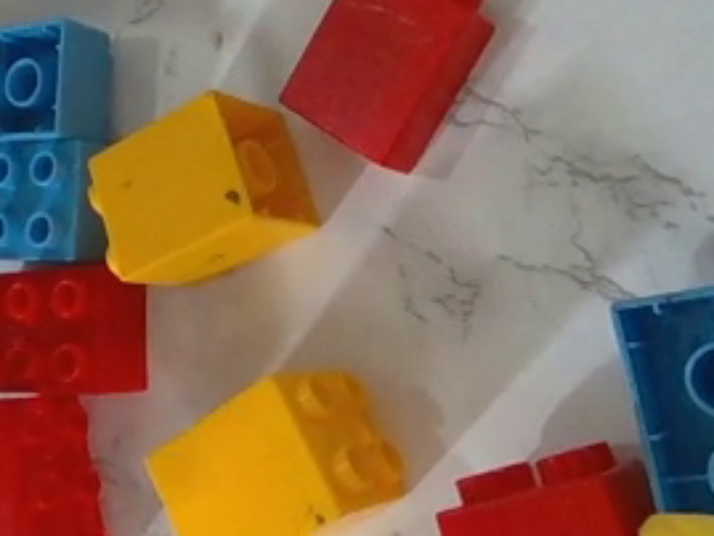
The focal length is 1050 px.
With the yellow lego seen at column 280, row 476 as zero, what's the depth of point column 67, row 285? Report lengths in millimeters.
roughly 41 mm
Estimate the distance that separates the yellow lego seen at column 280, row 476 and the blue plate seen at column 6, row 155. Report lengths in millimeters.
roughly 116 mm
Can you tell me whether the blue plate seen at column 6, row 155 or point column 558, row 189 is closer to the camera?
point column 558, row 189
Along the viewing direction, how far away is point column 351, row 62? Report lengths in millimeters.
roughly 232 mm
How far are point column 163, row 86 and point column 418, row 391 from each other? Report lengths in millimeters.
roughly 104 mm
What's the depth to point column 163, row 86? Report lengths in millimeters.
roughly 273 mm
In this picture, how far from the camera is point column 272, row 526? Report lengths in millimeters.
roughly 217 mm
